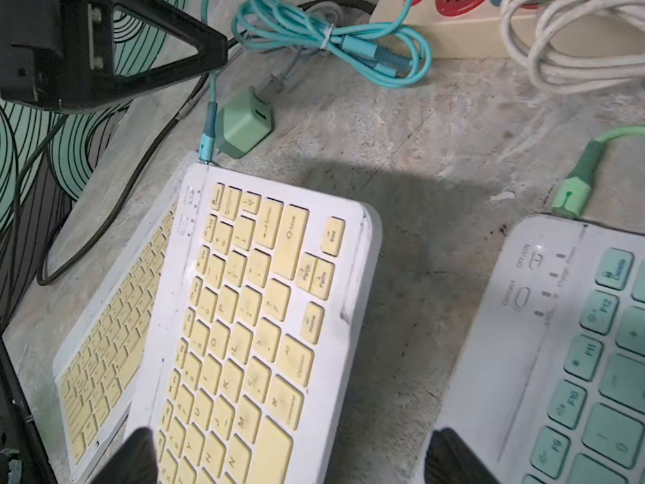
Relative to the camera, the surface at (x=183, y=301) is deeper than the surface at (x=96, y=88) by 0.04 m.
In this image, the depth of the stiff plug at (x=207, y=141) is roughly 0.30 m.
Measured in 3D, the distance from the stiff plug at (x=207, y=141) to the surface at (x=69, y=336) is 0.26 m.
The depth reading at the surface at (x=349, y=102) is 0.31 m.
